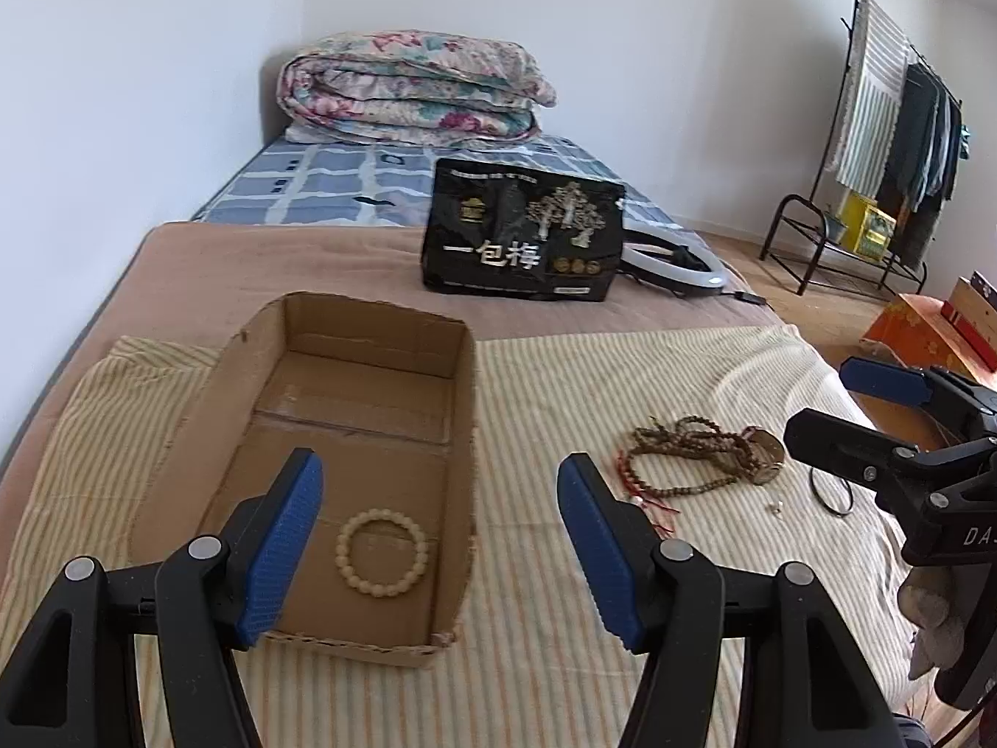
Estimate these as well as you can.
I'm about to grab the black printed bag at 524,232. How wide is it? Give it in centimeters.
15.2 centimeters
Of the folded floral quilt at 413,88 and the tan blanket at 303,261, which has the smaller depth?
the tan blanket
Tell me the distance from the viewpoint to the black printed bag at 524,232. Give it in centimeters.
50.2 centimeters
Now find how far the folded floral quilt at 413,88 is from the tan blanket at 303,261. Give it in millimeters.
772 millimeters
